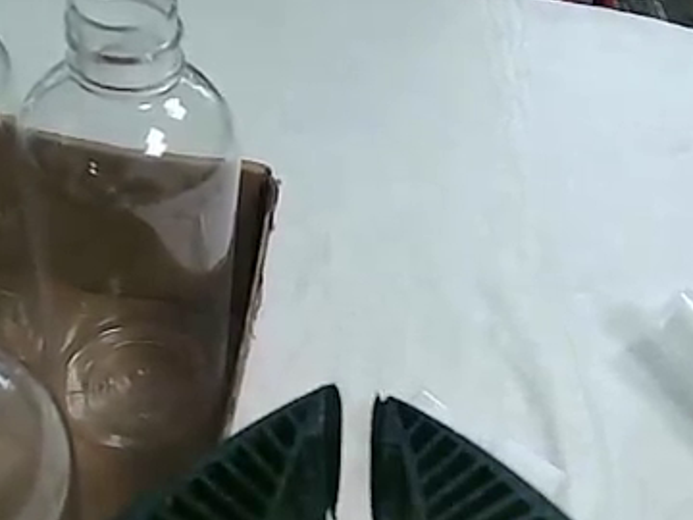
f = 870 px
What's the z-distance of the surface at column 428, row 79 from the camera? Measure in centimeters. 34.5 cm
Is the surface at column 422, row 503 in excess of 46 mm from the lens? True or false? true
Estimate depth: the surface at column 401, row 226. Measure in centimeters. 28.6 cm
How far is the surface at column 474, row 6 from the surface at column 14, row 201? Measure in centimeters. 25.7 cm
